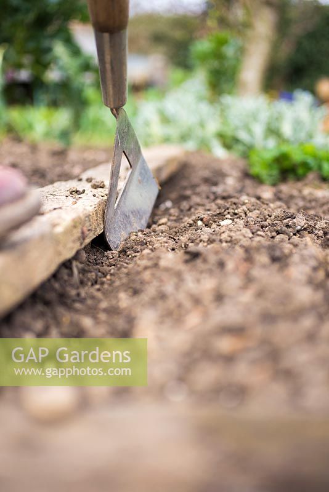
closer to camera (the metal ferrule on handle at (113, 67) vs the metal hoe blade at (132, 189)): The metal ferrule on handle.
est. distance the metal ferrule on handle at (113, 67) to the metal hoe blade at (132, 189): 134 mm.
